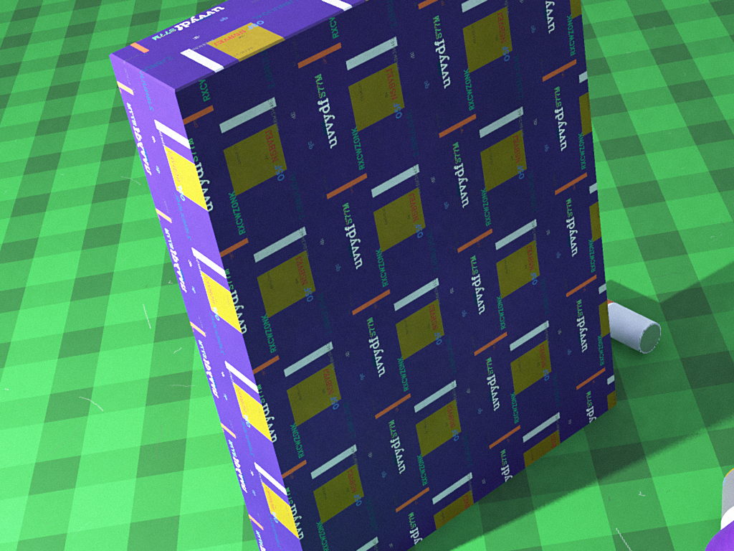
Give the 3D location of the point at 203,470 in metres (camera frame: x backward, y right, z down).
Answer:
(-0.752, -0.088, 0.104)

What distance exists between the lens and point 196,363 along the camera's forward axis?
0.830 metres

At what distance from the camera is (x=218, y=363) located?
60.4cm

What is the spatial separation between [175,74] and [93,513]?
311 millimetres

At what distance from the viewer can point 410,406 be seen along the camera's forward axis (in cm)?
64.0

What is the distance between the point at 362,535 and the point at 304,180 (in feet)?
0.622

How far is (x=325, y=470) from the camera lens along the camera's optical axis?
0.622 metres

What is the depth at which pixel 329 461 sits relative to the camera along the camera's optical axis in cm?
62.1

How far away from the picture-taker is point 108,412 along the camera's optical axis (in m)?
0.806

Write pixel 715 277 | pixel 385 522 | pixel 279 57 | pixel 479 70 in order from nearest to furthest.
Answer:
pixel 279 57 < pixel 479 70 < pixel 385 522 < pixel 715 277

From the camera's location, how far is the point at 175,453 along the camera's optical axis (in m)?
0.766

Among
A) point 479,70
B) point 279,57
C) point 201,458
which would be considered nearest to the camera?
point 279,57

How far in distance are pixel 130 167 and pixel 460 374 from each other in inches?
18.14

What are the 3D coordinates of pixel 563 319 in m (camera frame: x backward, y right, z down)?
(-0.683, 0.096, 0.021)

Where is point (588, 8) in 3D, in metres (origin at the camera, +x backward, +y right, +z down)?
(-1.123, 0.177, -0.213)

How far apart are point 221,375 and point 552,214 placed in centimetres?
17.0

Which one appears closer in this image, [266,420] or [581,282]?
[266,420]

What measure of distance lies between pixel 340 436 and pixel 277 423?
3.8cm

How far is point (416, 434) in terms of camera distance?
0.650 m

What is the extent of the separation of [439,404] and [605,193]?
0.986ft

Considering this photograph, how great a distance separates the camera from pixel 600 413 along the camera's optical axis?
0.731 meters

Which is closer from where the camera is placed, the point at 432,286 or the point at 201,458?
the point at 432,286

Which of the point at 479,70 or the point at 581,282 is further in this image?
the point at 581,282
